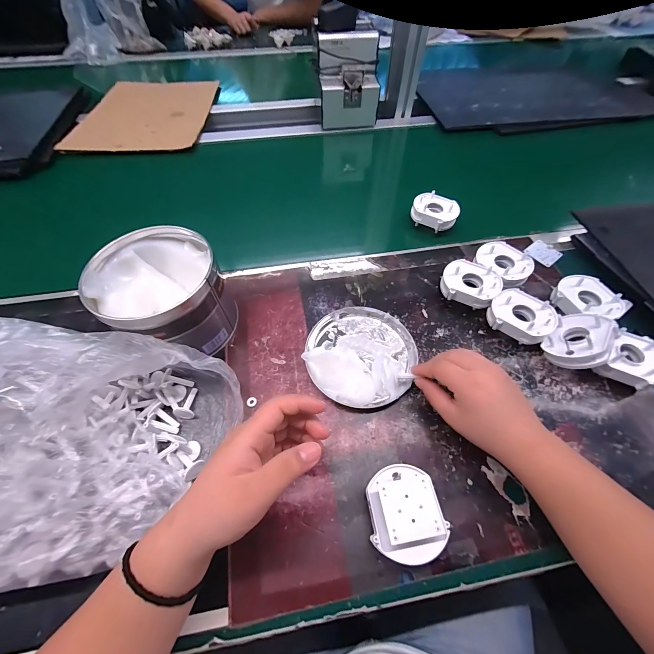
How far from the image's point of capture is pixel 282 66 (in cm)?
142.3

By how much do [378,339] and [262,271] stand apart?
201 mm

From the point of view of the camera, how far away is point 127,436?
29.0 centimetres

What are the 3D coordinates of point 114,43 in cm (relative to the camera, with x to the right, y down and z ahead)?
(-63.3, -84.3, 88.7)

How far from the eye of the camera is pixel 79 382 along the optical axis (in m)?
0.246

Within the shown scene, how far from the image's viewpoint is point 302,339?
374 millimetres

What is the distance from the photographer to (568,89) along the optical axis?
824mm

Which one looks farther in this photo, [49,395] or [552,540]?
[552,540]

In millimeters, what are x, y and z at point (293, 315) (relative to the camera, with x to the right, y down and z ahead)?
(-44, -15, 394)

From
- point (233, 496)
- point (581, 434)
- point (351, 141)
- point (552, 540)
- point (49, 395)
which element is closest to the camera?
point (233, 496)

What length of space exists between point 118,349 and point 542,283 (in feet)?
1.709

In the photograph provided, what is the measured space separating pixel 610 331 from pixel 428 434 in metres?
0.226

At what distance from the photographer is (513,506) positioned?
0.277 m

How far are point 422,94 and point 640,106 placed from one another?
56.0 centimetres

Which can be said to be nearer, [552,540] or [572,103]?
[552,540]

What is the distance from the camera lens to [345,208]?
38.63 inches

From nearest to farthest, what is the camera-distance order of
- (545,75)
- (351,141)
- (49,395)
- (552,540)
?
(49,395) → (552,540) → (351,141) → (545,75)

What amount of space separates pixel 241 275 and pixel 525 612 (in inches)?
23.77

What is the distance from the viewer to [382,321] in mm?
387

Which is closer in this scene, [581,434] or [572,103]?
[581,434]

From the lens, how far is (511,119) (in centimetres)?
69.1

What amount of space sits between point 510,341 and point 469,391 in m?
0.152

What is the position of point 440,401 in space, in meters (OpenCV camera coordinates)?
(0.110, 0.072, 0.290)
